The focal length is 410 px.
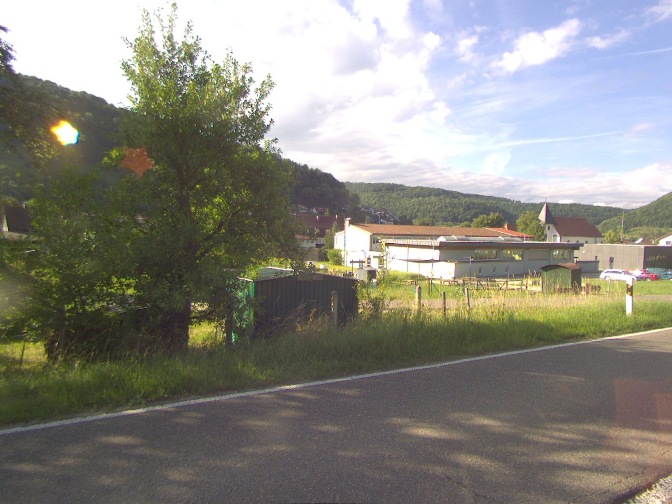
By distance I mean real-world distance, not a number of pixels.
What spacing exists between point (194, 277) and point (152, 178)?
5.90 feet

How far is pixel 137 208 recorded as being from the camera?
583 cm

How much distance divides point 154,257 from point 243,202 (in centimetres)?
190

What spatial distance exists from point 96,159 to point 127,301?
2.32 metres

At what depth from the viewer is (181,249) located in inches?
238

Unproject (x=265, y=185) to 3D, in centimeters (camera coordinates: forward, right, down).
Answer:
(661, -114, -102)

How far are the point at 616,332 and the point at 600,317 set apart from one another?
81cm

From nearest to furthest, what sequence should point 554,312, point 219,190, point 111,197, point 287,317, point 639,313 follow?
point 111,197 < point 219,190 < point 287,317 < point 554,312 < point 639,313

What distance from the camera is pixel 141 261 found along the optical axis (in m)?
5.98

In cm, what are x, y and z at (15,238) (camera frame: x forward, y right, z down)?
(667, -525, -21)

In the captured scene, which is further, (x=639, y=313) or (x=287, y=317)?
(x=639, y=313)

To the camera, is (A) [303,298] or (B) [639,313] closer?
(A) [303,298]

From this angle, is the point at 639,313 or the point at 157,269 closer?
the point at 157,269

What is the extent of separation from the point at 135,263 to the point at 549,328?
7.40 metres

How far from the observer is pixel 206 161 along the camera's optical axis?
19.1 feet

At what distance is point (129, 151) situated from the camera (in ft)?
19.6

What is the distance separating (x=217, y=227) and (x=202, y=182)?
33.4 inches

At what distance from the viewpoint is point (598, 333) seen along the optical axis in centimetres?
826

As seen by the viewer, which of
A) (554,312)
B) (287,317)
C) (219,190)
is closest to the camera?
(219,190)

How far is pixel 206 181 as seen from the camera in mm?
7078

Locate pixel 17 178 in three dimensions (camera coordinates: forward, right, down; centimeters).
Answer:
(561, -439, -97)

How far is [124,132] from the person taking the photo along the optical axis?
5418mm

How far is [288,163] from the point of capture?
709cm
